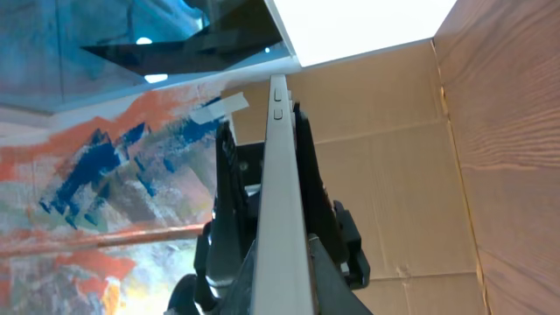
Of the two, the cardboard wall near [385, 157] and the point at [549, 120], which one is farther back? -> The more distant is the cardboard wall near [385, 157].
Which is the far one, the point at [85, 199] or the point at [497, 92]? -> The point at [85, 199] is further away.
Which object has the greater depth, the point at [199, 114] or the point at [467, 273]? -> That's the point at [199, 114].
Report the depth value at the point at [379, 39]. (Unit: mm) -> Maybe 716 millimetres.
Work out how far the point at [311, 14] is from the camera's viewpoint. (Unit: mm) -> The camera is 589 millimetres from the point at [311, 14].
